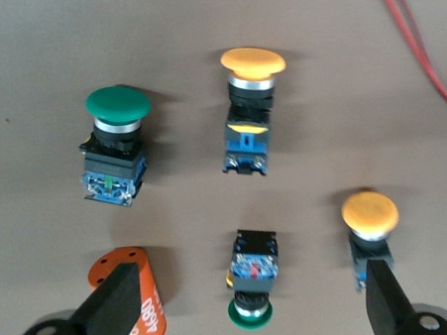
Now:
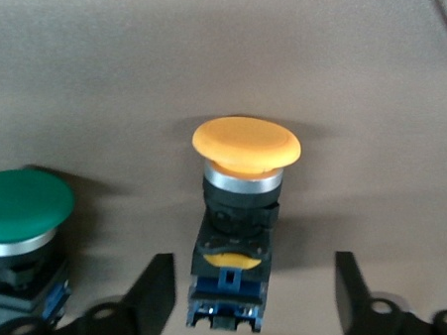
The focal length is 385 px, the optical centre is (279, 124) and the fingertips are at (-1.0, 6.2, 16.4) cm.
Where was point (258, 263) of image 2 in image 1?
[263, 130]
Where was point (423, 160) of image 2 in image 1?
[364, 71]
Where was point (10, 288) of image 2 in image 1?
[120, 153]
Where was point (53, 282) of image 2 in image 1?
[140, 155]
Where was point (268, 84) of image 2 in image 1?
[264, 26]
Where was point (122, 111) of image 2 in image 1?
[174, 46]
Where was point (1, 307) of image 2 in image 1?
[116, 165]
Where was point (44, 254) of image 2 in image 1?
[135, 135]
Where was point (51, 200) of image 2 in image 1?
[138, 102]
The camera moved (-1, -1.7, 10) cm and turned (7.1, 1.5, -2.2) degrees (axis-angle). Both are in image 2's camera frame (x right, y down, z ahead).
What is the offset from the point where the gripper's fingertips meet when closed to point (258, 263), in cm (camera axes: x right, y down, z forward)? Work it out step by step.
In image 1: (263, 130)
Lens distortion: small
Corrected for the turn = (263, 130) rotated by (-7.1, -1.5, 2.2) degrees = (252, 177)
Disparity in y = 177 - 263 = -86 px
Pixels from centre = 177 - 124 = 53 px
Depth = (focal length · move down - pixels from centre · move ahead) / disparity = (385 · (-1.7) - 53 · 10) / (-86) = (-654.5 - 530) / (-86) = -1184.5 / (-86) = 13.8 cm
Right of the camera = (x - centre x) · depth / focal length = (258 - 279) · 13.8 / 385 = -0.8 cm
Down from the camera = (y - centre y) · depth / focal length = (263 - 124) · 13.8 / 385 = 5.0 cm
Offset = (right, down, depth) - fingertips = (-0.8, 5.0, 13.8) - (-1.0, 6.2, 16.4) = (0.2, -1.2, -2.6) cm
Would the fingertips close on that exact spot? maybe
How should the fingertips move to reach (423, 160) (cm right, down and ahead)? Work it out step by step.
In image 1: (364, 71)
Lens distortion: small
Corrected for the turn = (364, 71) rotated by (-7.1, -1.5, 2.2) degrees = (354, 122)
Disparity in x = 354 - 423 = -69 px
Pixels from centre = 354 - 279 = 75 px
Depth = (focal length · move right - pixels from centre · move ahead) / disparity = (385 · (-1) - 75 · 10) / (-69) = (-385 - 750) / (-69) = -1135 / (-69) = 16.4 cm
Right of the camera = (x - centre x) · depth / focal length = (423 - 279) · 16.4 / 385 = 6.1 cm
Down from the camera = (y - centre y) · depth / focal length = (160 - 124) · 16.4 / 385 = 1.5 cm
Offset = (right, down, depth) - fingertips = (6.1, 1.5, 16.4) - (-1.0, 6.2, 16.4) = (7.1, -4.7, 0.0) cm
Would the fingertips close on that exact spot? no
